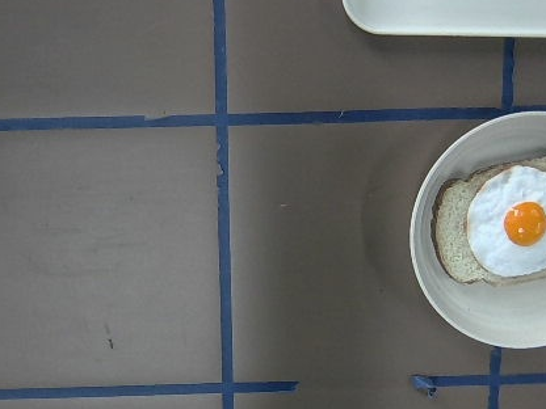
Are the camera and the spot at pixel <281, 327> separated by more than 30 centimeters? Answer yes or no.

Yes.

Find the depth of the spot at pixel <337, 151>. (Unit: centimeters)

52.1 centimeters or so.

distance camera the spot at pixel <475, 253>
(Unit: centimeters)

The camera is 51.5 centimeters from the spot at pixel <475, 253>.

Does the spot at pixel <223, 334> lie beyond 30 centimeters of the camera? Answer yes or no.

Yes.

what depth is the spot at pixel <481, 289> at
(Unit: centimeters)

The camera is 54.1 centimeters from the spot at pixel <481, 289>.

